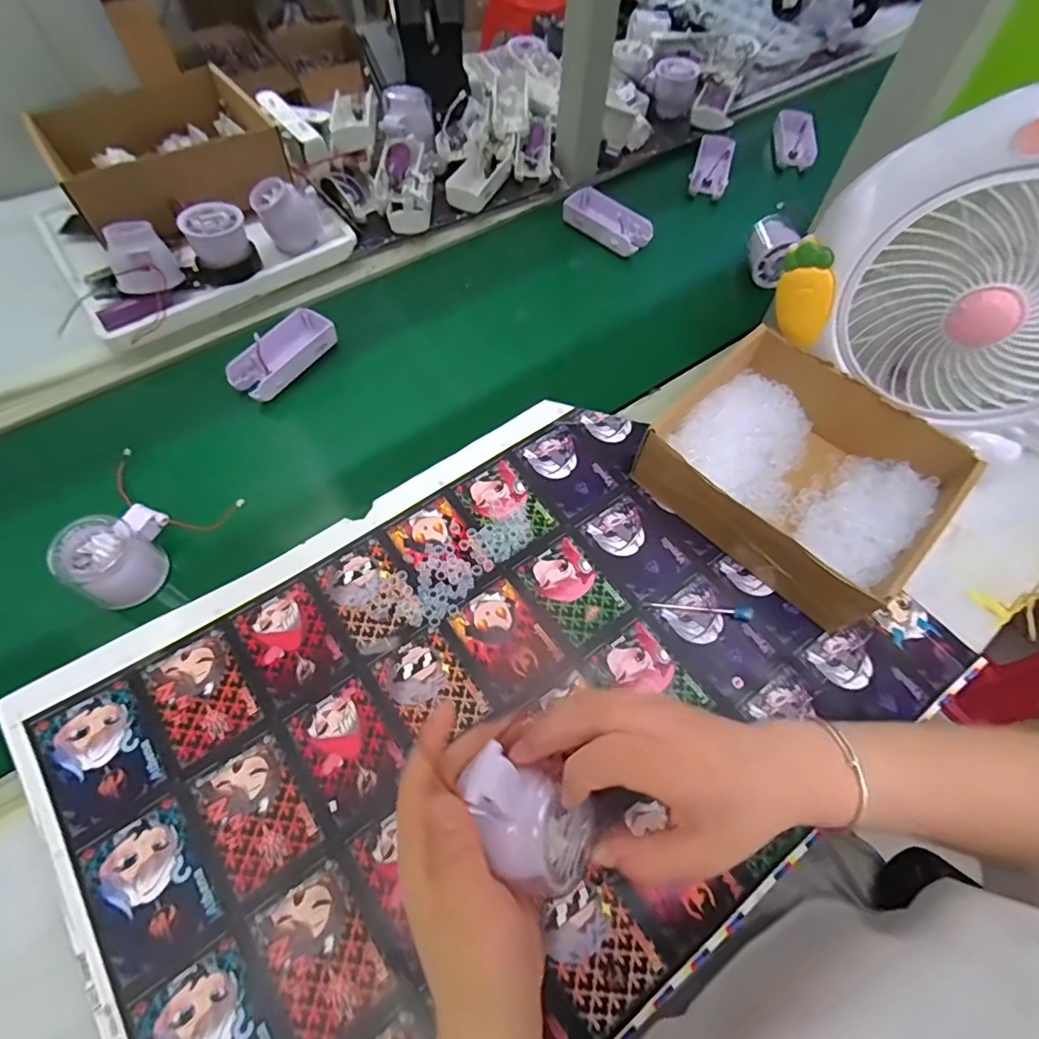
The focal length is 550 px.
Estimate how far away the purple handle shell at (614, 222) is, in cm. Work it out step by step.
Opposite edges: (566, 198), (647, 245)
Real span ≈ 11.5 cm
Apparent span = sqrt((647 - 566)^2 + (245 - 198)^2) = 94 px
Distance from the camera = focal length * real span / apparent span = 550 * 11.5 / 94 = 67.3 cm
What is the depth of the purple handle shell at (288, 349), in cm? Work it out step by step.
Opposite edges: (236, 391), (324, 316)
Real span ≈ 11.6 cm
Apparent span = sqrt((324 - 236)^2 + (391 - 316)^2) = 116 px
Distance from the camera = focal length * real span / apparent span = 550 * 11.6 / 116 = 55.0 cm
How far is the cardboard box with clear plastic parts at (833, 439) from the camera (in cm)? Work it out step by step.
Opposite edges: (689, 391), (922, 563)
Real span ≈ 24.3 cm
Apparent span = sqrt((922 - 689)^2 + (563 - 391)^2) = 290 px
Distance from the camera = focal length * real span / apparent span = 550 * 24.3 / 290 = 46.1 cm
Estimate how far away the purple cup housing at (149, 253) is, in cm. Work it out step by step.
Opposite edges: (107, 261), (178, 261)
Real span ≈ 6.8 cm
Apparent span = 178 - 107 = 71 px
Distance from the camera = focal length * real span / apparent span = 550 * 6.8 / 71 = 52.7 cm
